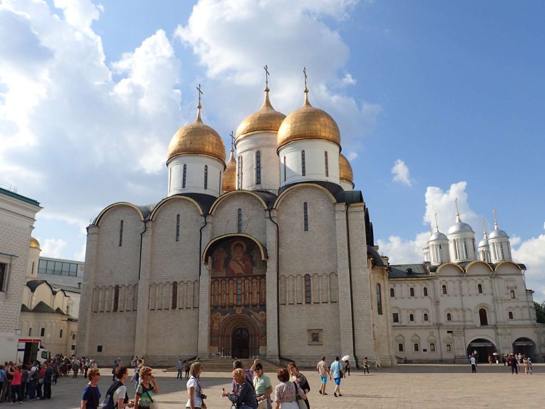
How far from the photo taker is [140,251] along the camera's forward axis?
33041 millimetres

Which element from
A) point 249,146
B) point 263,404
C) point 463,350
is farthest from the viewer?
point 463,350

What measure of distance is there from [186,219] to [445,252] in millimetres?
37851

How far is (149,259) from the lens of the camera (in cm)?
3246

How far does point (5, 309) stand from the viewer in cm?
2215

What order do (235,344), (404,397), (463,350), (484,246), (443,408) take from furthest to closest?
(484,246), (463,350), (235,344), (404,397), (443,408)

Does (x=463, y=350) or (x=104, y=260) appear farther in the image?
(x=463, y=350)

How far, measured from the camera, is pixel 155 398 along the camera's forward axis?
553 inches

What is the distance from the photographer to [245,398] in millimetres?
6196

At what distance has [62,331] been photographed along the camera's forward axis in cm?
4263

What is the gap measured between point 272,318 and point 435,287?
85.0 feet

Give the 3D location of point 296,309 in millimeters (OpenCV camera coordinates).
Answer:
(1475, 6476, 29164)

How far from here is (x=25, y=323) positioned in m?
38.8

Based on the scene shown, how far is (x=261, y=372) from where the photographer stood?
7.36 meters

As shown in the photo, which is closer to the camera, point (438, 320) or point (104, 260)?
point (104, 260)

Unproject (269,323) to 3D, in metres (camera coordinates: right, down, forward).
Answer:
(-0.16, 7.27, 28.89)

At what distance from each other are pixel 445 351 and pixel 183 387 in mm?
36632

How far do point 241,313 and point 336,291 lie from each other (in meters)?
6.15

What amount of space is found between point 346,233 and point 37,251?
31.6 meters

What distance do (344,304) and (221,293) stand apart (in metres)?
7.97

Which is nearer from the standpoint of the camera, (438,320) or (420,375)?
(420,375)

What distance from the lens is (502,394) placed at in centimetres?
1447

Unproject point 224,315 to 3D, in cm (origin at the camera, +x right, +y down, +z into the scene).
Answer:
(-304, 710, 3009)
